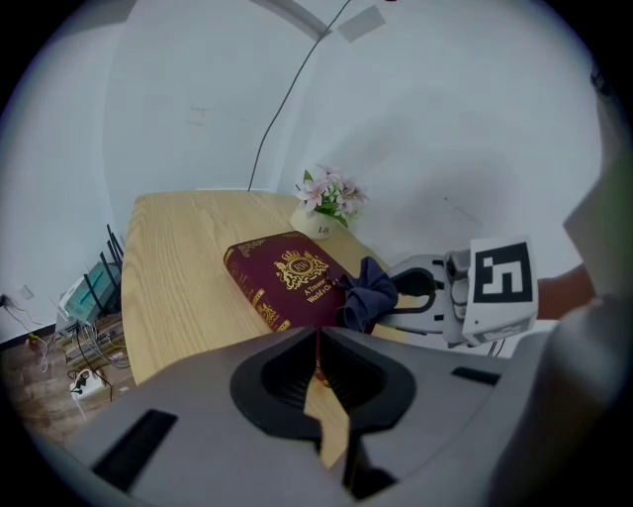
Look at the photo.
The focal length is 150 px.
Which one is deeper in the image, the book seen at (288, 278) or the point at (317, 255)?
The point at (317, 255), it's more distant.

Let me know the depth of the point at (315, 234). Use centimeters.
It's 38.9 cm away.

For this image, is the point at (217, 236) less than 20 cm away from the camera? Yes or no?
no

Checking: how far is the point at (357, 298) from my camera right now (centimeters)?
15.5 cm or so.

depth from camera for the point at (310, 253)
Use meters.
Approximately 0.267 m.

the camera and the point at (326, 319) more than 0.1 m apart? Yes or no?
yes

